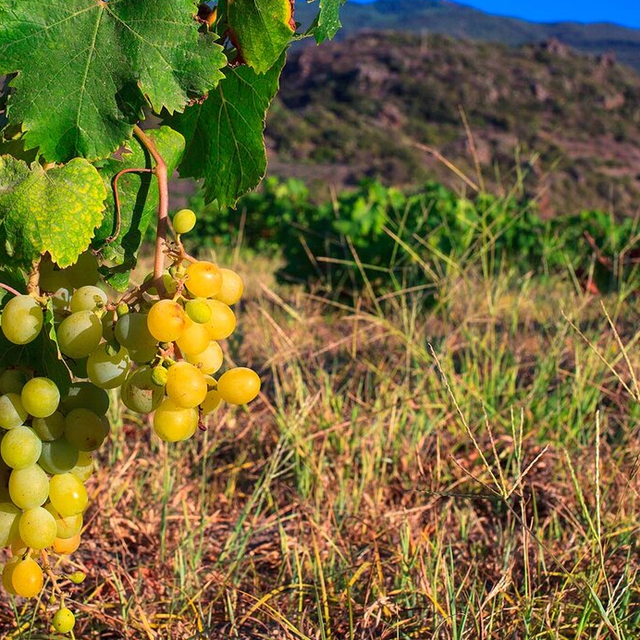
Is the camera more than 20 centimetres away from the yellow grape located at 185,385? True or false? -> True
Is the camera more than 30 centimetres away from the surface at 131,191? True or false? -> True
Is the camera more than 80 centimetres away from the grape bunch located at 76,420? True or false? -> False
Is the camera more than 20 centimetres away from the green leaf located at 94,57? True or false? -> True
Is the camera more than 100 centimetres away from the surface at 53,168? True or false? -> False
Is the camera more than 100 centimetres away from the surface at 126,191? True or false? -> False
